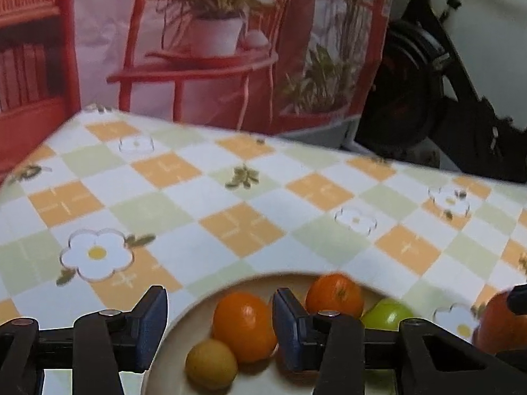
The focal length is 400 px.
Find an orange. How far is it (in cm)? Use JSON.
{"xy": [245, 324], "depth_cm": 21.8}
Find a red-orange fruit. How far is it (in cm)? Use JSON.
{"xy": [513, 329], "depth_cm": 21.0}
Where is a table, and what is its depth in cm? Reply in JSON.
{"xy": [242, 226], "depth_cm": 34.5}
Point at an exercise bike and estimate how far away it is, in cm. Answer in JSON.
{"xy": [466, 93], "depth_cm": 110.9}
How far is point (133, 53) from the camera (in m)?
0.714
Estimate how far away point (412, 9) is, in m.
1.157
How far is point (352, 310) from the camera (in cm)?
23.2
